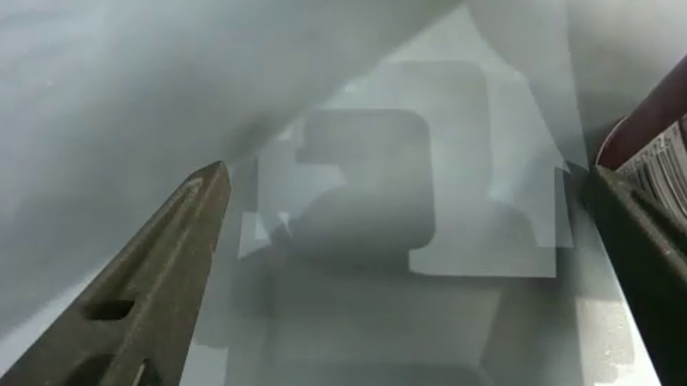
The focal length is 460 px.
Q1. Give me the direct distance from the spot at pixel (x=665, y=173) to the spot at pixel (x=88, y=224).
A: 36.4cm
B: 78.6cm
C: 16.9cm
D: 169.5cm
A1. C: 16.9cm

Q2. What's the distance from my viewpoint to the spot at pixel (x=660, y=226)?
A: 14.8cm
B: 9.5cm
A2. B: 9.5cm

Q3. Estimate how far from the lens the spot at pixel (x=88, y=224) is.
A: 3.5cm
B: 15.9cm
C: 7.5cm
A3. B: 15.9cm

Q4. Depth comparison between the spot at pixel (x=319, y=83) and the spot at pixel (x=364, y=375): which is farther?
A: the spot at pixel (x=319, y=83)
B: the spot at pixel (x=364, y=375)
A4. A: the spot at pixel (x=319, y=83)

